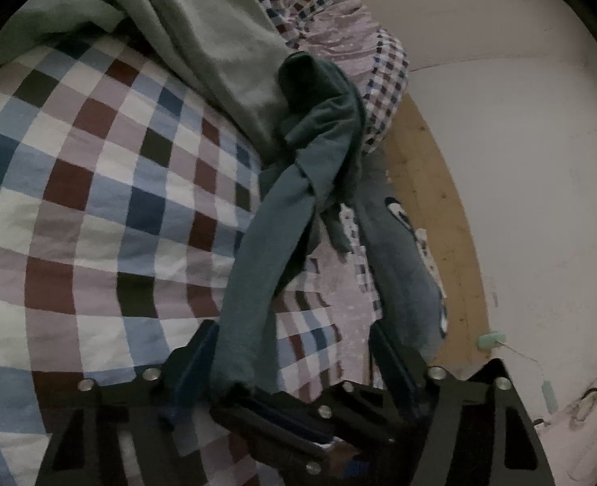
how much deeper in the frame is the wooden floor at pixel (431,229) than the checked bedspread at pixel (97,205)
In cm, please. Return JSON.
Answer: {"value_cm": 79.9}
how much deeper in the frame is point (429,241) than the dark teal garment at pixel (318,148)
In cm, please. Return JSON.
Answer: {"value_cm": 65.4}
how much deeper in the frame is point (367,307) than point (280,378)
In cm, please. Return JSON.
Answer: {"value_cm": 32.9}
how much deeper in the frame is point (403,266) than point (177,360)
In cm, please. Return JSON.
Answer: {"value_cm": 52.1}
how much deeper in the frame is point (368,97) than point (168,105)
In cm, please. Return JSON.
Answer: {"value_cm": 40.5}
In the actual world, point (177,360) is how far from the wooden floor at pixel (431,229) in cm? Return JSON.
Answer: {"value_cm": 99.9}
